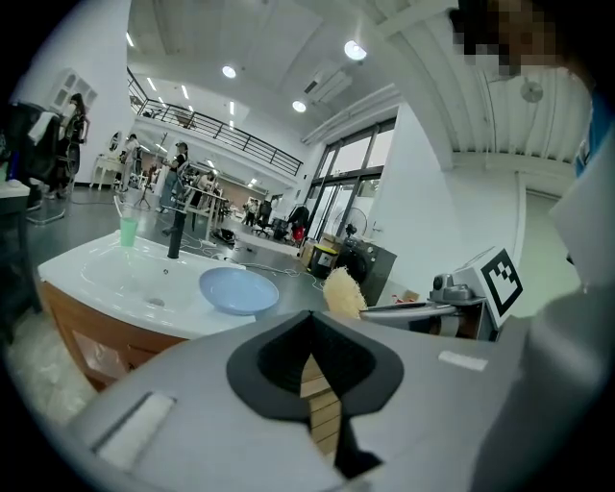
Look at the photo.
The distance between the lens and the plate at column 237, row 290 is 17.2 inches.
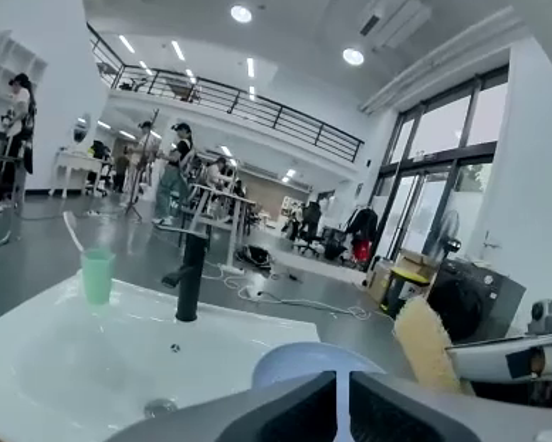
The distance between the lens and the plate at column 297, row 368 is 12.5 inches.
